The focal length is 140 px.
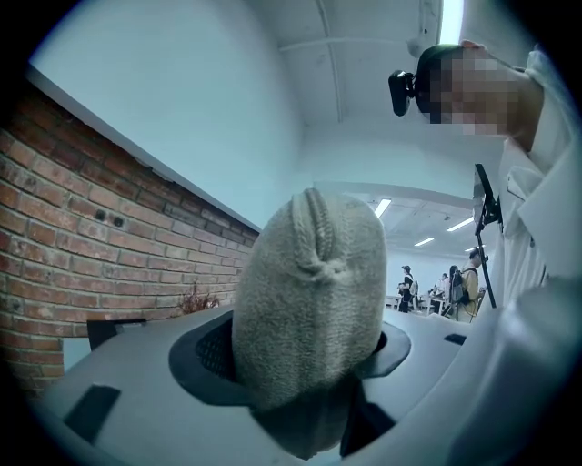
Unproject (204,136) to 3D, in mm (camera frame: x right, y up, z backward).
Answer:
(-367, 425, -454)

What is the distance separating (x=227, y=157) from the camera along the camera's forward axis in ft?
1.983

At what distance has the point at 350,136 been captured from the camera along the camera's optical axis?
145.6cm

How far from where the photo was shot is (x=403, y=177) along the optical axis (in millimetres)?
1142

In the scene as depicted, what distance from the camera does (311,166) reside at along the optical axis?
4.856ft

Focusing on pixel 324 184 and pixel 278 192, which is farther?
pixel 324 184

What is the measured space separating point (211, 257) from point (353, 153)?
174.5 centimetres

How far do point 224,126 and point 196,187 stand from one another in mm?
344

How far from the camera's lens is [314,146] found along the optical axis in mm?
1558

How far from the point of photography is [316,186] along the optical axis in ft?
5.001

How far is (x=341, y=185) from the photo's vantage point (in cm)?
142.2

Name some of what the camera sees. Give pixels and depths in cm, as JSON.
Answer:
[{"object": "case", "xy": [309, 309], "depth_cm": 5.9}]

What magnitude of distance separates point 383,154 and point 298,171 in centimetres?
101.9

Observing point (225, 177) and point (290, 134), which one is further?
point (290, 134)

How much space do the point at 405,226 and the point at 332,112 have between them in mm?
3820

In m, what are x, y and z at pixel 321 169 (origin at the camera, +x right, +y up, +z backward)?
(0.349, 0.749, -1.430)

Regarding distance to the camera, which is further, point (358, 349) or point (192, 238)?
point (192, 238)

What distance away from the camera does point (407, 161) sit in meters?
1.155
